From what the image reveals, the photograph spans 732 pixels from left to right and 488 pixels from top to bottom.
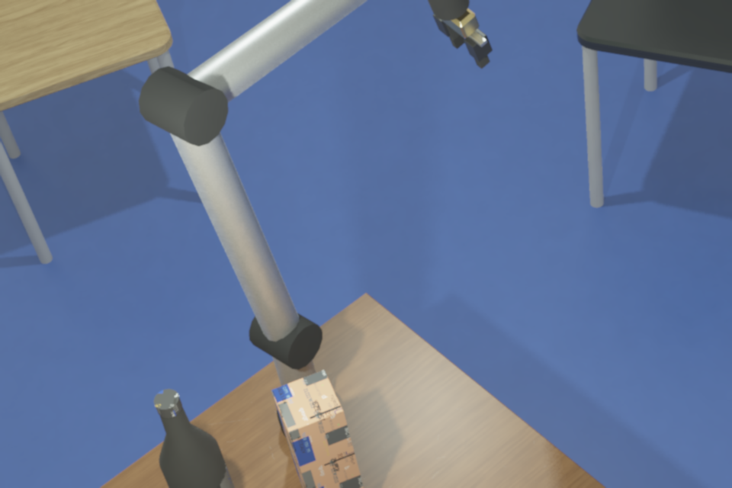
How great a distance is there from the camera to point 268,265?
5.774 ft

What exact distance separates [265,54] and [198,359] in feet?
4.713

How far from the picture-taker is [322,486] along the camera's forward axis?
1.842 metres

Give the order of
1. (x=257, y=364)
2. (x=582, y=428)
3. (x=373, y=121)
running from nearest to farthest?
(x=582, y=428) < (x=257, y=364) < (x=373, y=121)

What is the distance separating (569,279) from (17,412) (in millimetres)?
1138

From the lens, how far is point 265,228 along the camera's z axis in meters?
3.174

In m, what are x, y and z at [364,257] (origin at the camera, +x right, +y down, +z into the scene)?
(-0.004, 0.028, 3.072)

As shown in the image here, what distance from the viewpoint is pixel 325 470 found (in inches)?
71.74

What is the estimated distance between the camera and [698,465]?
2605mm

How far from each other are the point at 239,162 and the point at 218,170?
1.725 m

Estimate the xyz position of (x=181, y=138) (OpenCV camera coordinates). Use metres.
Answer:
(-0.195, -0.112, 1.547)

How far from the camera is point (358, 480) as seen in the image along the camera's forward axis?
1.862 metres

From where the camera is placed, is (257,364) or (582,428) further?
(257,364)

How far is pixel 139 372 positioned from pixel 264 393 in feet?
3.026

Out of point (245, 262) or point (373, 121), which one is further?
point (373, 121)

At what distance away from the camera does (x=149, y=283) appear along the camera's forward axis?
3.113 meters

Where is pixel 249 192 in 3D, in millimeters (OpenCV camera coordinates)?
(-259, -115, 3258)

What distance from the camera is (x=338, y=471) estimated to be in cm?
183.4

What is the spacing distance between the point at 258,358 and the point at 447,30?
1.155 meters

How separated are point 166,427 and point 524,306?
4.302ft

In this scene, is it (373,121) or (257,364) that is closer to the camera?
(257,364)

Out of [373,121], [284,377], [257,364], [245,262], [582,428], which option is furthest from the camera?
[373,121]

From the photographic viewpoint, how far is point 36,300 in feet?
10.262
